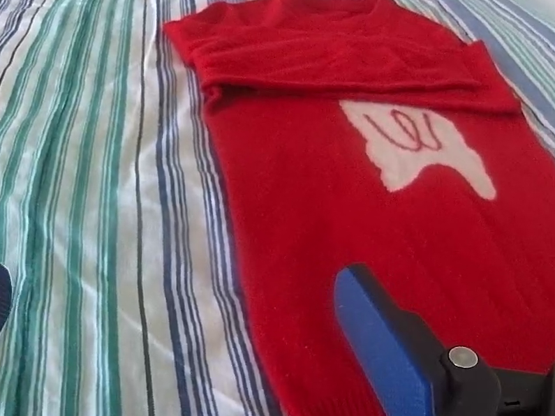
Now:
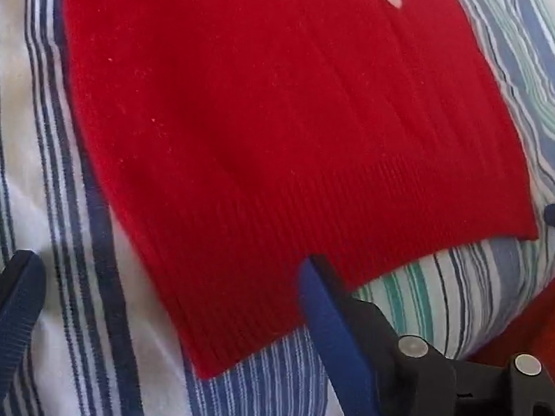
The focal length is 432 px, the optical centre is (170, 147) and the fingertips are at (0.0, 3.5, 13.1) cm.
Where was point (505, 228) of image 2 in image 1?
out of view
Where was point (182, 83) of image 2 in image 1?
[324, 317]
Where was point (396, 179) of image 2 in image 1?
[490, 351]
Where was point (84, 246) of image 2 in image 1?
out of view
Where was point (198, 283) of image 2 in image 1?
out of view
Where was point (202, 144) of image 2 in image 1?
[340, 357]
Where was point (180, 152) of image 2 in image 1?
[325, 364]
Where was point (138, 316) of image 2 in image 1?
out of view
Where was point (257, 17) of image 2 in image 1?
[376, 253]
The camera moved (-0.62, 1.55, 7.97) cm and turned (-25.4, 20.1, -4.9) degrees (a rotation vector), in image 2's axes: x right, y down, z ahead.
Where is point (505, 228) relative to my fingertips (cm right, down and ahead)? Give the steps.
In image 1: out of view, so can't triangulate
Depth by eye ≈ 21.1 cm
Right of the camera ≈ 21.4 cm
Down from the camera ≈ 5.2 cm
Offset = (right, down, depth) - fingertips = (21.4, 5.2, 21.1) - (0.0, 3.5, 13.1) = (21.4, 1.7, 8.0) cm
Would closing now pinch that exact spot? no
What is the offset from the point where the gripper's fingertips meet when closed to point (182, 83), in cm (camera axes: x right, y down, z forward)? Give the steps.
In image 1: (324, 317)
Lens distortion: too large to triangulate
Depth by eye ≈ 15.4 cm
Right of the camera = (x - centre x) · depth / focal length = (182 - 170) · 15.4 / 432 = 0.4 cm
Down from the camera = (y - centre y) · depth / focal length = (83 - 147) · 15.4 / 432 = -2.3 cm
Offset = (right, down, depth) - fingertips = (0.4, -2.3, 15.4) - (0.0, 3.5, 13.1) = (0.4, -5.8, 2.3) cm
Would closing now pinch that exact spot? no
